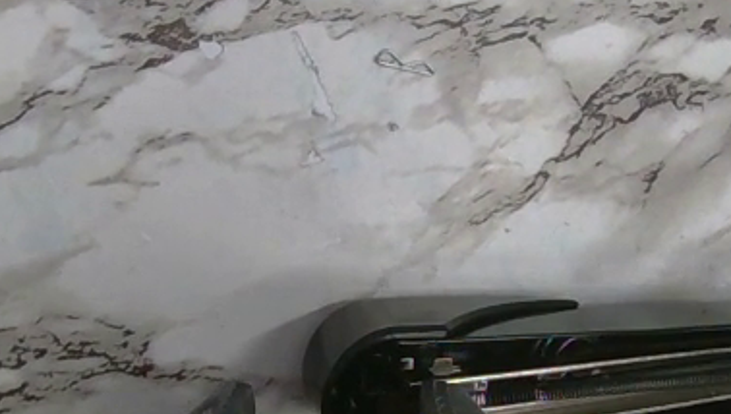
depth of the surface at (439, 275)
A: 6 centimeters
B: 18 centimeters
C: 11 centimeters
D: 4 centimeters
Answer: B
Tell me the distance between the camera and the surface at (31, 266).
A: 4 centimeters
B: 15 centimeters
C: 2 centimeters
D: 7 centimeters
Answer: B
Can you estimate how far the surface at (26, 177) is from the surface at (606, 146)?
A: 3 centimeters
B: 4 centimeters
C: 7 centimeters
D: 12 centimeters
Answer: D
